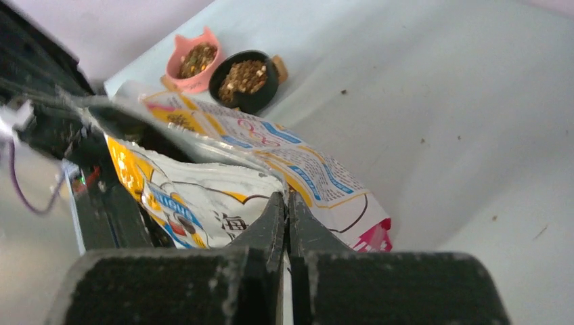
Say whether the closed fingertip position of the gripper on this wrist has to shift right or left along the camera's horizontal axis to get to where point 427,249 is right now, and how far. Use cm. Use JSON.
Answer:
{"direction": "right", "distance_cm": 17.2}

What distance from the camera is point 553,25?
46.2 cm

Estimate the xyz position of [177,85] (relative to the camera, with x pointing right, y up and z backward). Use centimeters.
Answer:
(-23.5, 16.3, -60.6)

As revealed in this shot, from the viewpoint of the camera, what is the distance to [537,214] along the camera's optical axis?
34.6cm

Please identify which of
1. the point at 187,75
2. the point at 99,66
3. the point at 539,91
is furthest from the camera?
the point at 99,66

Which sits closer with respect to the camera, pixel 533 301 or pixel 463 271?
pixel 463 271

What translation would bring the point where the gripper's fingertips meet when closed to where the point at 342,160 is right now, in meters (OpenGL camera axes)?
(0.082, 0.023, -0.302)

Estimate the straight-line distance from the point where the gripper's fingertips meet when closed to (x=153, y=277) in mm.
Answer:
117

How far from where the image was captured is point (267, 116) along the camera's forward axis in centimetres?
53.4

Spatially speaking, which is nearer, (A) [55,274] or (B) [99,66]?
(A) [55,274]

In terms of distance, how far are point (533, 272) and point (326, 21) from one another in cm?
55.3

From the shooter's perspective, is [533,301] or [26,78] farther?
[533,301]

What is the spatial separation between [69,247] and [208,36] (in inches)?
18.88

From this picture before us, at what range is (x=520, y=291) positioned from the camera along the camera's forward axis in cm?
31.7

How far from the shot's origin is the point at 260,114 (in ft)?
1.78

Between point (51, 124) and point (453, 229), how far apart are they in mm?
618

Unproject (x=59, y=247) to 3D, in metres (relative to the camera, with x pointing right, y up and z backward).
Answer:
(-0.412, -0.151, -0.518)

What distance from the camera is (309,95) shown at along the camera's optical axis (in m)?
0.53

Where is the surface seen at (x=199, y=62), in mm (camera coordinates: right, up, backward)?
(-188, 211, -606)

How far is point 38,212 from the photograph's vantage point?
57.6cm

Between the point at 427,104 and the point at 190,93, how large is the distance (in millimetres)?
459

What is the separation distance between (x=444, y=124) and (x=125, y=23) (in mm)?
797

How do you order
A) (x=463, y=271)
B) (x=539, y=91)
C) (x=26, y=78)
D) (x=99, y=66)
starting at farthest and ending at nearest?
(x=99, y=66) > (x=539, y=91) > (x=26, y=78) > (x=463, y=271)

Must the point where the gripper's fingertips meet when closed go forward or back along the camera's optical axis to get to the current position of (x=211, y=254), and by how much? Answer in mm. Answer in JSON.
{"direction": "back", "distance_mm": 114}

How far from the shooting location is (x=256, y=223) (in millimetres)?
100

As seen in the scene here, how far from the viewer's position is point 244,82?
1.720 feet

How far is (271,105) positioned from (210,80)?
0.428 ft
